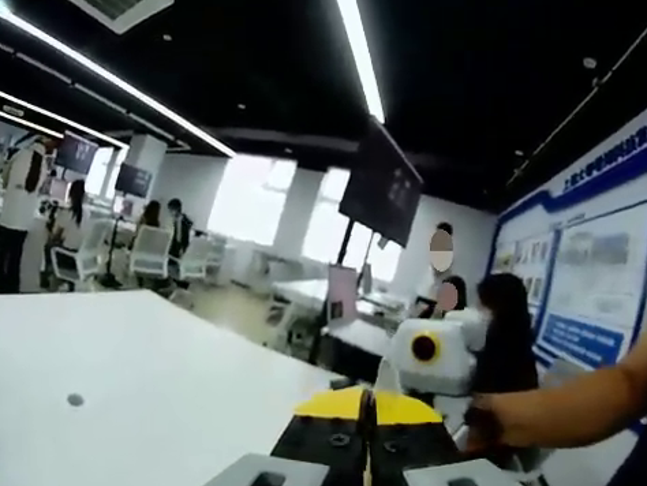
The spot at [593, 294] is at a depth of 121.1 cm.
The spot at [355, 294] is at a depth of 126.4 cm.
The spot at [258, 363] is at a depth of 82.6 cm.
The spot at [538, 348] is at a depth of 171.0 cm.
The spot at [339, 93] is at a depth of 303.2 cm.
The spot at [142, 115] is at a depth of 448.0 cm.
